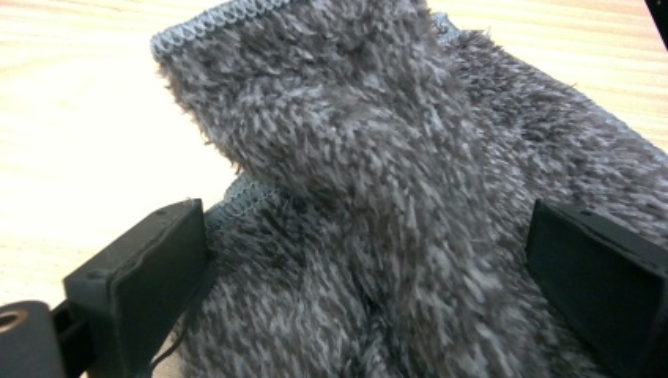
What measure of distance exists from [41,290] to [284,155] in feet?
0.281

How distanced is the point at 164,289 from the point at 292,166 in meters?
0.035

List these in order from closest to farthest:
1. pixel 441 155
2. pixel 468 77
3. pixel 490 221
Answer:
pixel 441 155
pixel 490 221
pixel 468 77

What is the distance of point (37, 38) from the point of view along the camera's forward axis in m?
0.151

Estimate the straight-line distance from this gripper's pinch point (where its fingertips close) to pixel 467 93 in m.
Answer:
0.053

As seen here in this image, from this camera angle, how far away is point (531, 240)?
0.080 m

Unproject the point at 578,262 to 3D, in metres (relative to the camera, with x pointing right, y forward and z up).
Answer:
(0.049, 0.068, -0.015)

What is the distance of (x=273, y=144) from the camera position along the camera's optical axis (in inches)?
2.65

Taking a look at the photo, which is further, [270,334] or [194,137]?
[194,137]

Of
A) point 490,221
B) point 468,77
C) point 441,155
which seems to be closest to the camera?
point 441,155

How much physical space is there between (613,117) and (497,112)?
0.101 ft

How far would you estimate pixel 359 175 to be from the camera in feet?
0.203

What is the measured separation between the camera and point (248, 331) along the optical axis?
86 millimetres

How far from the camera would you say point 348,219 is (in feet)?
0.217

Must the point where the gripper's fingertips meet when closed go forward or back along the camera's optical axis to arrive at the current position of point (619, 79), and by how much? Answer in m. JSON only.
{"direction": "forward", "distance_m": 0.028}

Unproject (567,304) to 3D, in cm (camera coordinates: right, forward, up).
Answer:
(4.9, 7.1, -2.4)

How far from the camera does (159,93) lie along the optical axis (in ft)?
0.442

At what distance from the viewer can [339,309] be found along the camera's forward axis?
0.281 feet

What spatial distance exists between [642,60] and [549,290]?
134mm

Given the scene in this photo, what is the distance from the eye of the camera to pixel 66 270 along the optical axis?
10.0 cm

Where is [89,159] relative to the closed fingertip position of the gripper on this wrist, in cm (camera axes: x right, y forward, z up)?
(-9.4, 0.7, 1.7)

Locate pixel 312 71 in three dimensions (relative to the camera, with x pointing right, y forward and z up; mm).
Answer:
(-4, 73, 25)

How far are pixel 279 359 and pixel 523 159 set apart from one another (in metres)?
0.089

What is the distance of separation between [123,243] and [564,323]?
9.2 cm

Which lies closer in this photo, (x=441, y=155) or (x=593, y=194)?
(x=441, y=155)

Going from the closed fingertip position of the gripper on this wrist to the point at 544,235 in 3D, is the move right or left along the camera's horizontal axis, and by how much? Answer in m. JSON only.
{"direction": "right", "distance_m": 0.038}

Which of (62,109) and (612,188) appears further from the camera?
(62,109)
